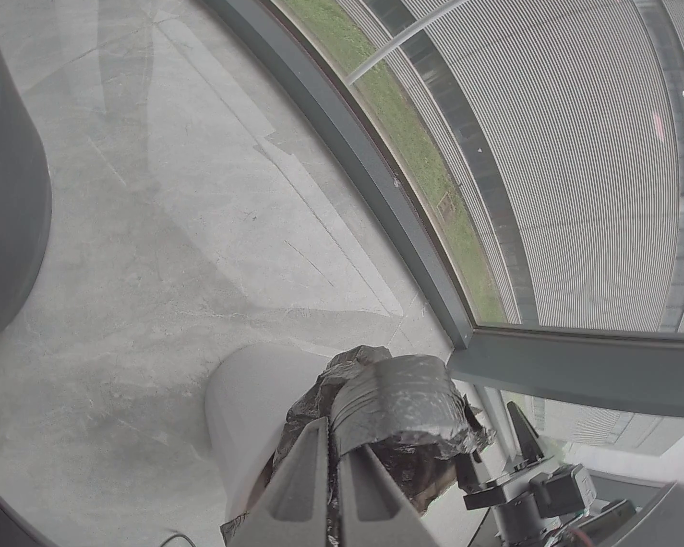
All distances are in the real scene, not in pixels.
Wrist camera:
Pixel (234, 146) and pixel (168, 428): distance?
About 42.4 centimetres, straight-line.

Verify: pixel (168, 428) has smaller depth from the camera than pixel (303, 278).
yes

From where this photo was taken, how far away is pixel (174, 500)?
It's 23.6 centimetres away.

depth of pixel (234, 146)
34.1 centimetres, roughly.

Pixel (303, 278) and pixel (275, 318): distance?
Around 8.0 centimetres.

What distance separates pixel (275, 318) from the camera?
Pixel (275, 318) sits about 37.2 centimetres away.

